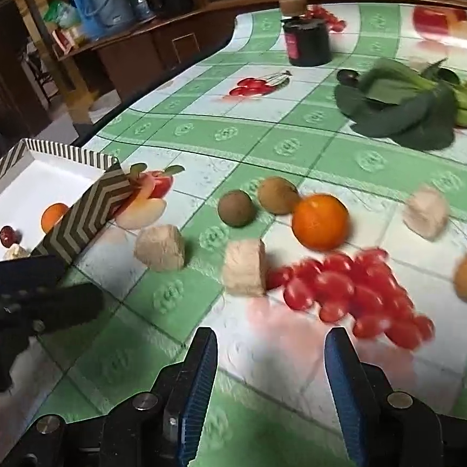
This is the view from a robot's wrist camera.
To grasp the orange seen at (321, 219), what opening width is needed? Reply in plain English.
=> Just about 3.1 cm.
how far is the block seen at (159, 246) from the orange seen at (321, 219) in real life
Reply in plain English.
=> Estimated: 9.6 cm.
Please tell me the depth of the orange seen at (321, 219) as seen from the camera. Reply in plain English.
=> Estimated at 17.3 cm.
